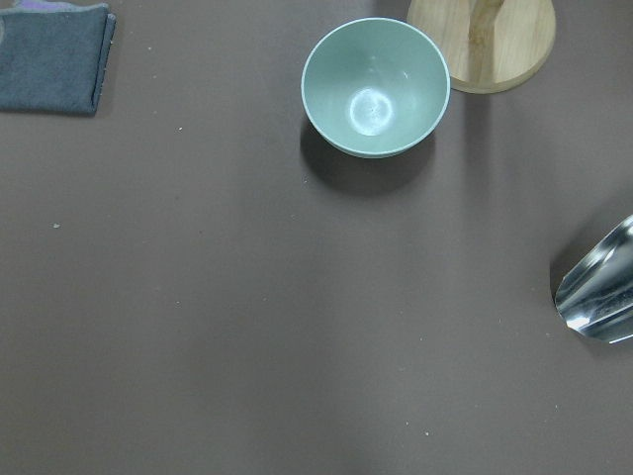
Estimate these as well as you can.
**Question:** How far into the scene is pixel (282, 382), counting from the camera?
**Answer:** 42.7 centimeters

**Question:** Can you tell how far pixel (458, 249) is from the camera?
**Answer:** 43.7 centimeters

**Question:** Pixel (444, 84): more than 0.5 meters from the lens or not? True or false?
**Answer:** false

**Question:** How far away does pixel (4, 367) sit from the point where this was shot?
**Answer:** 44.8 centimeters

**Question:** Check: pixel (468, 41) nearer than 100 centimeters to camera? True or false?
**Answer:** true

